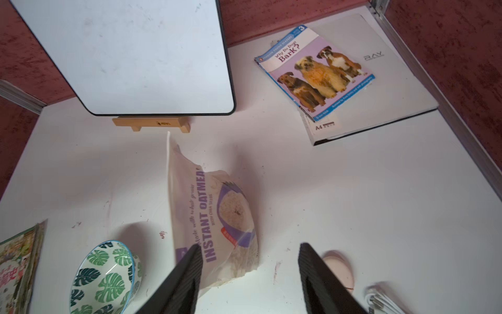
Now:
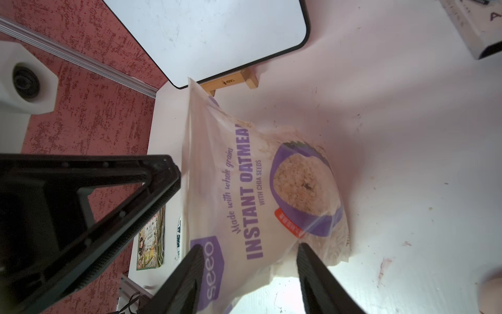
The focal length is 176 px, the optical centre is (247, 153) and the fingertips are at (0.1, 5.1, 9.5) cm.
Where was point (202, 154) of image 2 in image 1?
[179, 189]
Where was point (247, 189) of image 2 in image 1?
[203, 214]
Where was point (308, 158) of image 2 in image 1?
[237, 194]
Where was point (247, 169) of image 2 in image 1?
[204, 200]
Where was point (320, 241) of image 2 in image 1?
[245, 250]
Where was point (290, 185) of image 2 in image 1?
[228, 212]
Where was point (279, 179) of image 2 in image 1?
[221, 208]
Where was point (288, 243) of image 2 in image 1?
[229, 251]
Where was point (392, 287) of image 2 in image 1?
[281, 281]
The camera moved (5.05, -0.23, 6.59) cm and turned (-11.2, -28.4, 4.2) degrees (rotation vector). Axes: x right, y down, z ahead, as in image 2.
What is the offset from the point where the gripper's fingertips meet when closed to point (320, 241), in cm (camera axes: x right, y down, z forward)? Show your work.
In image 1: (245, 250)
Lens distortion: small, but non-square pixels can throw off triangulation
Estimated depth ≈ 15.6 cm
Right of the camera ≈ 6.5 cm
Down from the camera ≈ 7.3 cm
From the fingertips = (right, down, depth) - fingertips = (6.5, 7.3, 15.6) - (0.1, 5.1, 9.5) = (6.4, 2.2, 6.1) cm
Between the fingers? no
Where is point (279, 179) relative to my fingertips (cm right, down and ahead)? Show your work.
In image 1: (221, 208)
Lens distortion: small
Without the rotation = (221, 208) rotated by (11.2, 28.4, -4.2) degrees = (313, 172)
Disparity in x = 313 - 279 = 34 px
Pixels from centre = 313 - 247 = 66 px
Depth = (focal length × move right - pixels from centre × move ahead) / disparity = (176 × 5.05 - 66 × 6.59) / 34 = (888.8 - 434.94) / 34 = 453.86 / 34 = 13.3 cm
Right of the camera = (x - centre x) × depth / focal length = (279 - 247) × 13.3 / 176 = 2.4 cm
Down from the camera = (y - centre y) × depth / focal length = (179 - 153) × 13.3 / 176 = 2.0 cm
From the fingertips = (right, down, depth) - fingertips = (2.4, 2.0, 13.3) - (0.1, 5.1, 9.5) = (2.3, -3.1, 3.8) cm
Between the fingers? no
